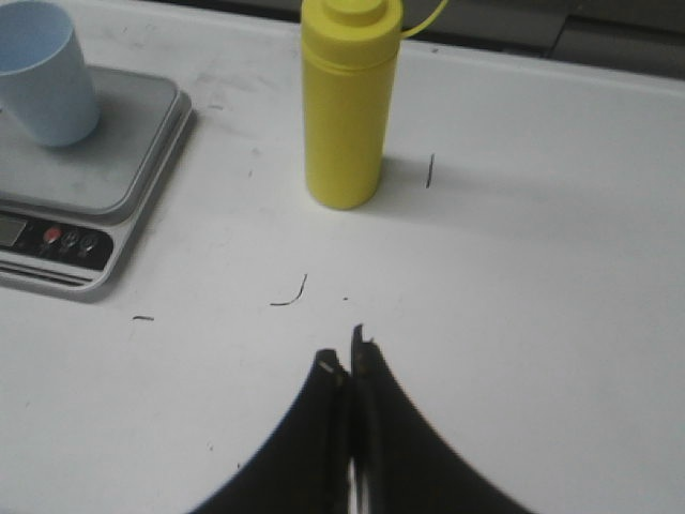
Measured from the camera, is point (x=619, y=191) farther than point (x=473, y=328)? (Y/N) Answer: Y.
Does the camera see point (x=273, y=480) from a shorter distance than point (x=50, y=28)? (Y/N) Answer: Y.
Is point (x=258, y=57) at less than 90 centimeters from the camera? (Y/N) Answer: Y.
Kindly provide the distance between point (x=86, y=269) and point (x=273, y=480). I need it in cm. Digits only. Answer: 36.5
